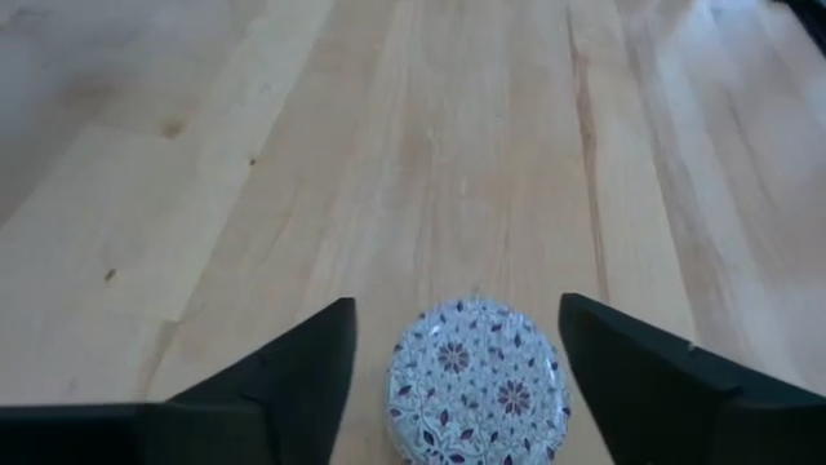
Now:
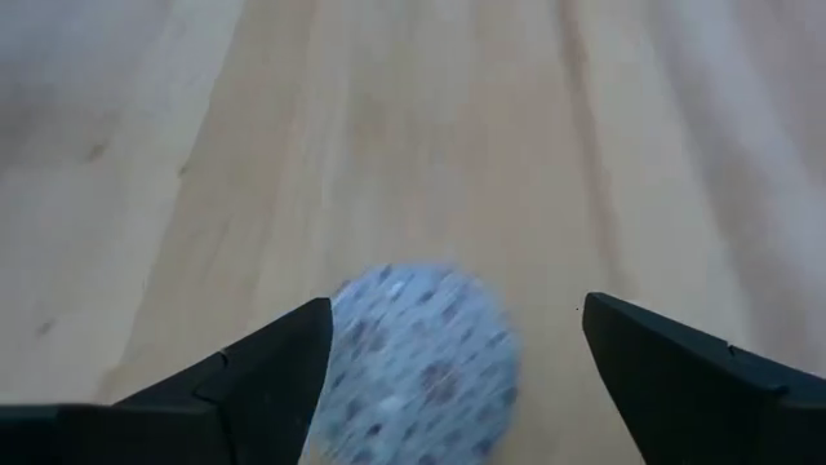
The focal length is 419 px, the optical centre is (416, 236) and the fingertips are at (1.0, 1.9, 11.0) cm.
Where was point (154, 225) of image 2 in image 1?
[222, 203]
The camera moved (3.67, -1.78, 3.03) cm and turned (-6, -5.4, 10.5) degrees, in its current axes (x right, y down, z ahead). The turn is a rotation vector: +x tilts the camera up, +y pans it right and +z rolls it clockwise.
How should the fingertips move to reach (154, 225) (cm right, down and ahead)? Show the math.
In image 1: (222, 203)
Lens distortion: small
Corrected for the turn = (222, 203) rotated by (6, 5.4, -10.5) degrees = (260, 192)
Shift in x = 260 - 154 = 106 px
Pixels from centre = 260 - 416 = -156 px
Depth = (focal length * move right - pixels from centre * move ahead) / shift = (419 * 3.67 - (-156) * 3.03) / 106 = (1537.73 - (-472.68)) / 106 = 2010.41 / 106 = 19.0 cm
Right of the camera = (x - centre x) * depth / focal length = (154 - 416) * 19.0 / 419 = -11.9 cm
Down from the camera = (y - centre y) * depth / focal length = (225 - 236) * 19.0 / 419 = -0.5 cm
From the fingertips = (right, down, depth) - fingertips = (-11.9, -0.5, 19.0) - (1.0, 1.9, 11.0) = (-12.9, -2.4, 8.0) cm
Would the fingertips close on that exact spot? no
